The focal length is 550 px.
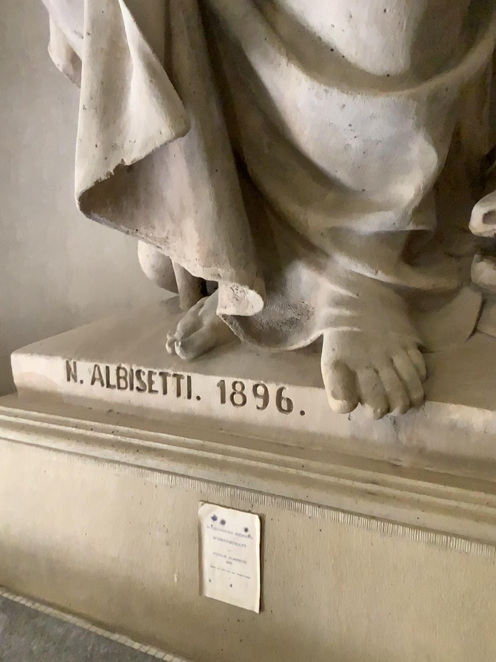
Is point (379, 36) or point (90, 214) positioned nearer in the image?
point (379, 36)

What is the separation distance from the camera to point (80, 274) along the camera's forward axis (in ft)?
7.50

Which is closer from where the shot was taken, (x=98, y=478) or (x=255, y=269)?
(x=255, y=269)

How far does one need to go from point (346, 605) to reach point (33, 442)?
83 centimetres

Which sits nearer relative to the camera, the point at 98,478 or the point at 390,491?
the point at 390,491

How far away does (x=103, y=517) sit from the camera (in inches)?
50.8

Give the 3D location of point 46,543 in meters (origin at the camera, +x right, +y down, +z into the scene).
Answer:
(-0.51, 0.54, 1.39)

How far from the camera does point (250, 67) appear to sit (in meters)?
0.99

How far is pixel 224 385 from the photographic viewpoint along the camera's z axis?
1.20 metres

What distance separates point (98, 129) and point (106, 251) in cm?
134

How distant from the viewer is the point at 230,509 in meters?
1.13

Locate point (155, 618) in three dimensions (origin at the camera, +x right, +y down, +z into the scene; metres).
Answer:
(-0.21, 0.66, 1.26)

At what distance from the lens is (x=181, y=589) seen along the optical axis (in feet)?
3.98

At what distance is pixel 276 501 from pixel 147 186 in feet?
2.22

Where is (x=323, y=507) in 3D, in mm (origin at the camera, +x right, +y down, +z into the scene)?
(138, 332, 1035)

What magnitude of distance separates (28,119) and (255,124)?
1.45m

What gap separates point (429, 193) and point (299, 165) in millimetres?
258

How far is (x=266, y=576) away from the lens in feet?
3.64

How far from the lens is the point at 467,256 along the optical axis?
1.19m

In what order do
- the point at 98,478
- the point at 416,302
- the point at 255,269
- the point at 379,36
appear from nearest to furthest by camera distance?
the point at 379,36 < the point at 255,269 < the point at 416,302 < the point at 98,478

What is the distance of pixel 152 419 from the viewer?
4.24ft

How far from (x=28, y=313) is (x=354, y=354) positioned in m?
1.67

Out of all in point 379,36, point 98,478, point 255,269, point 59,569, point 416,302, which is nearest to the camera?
point 379,36
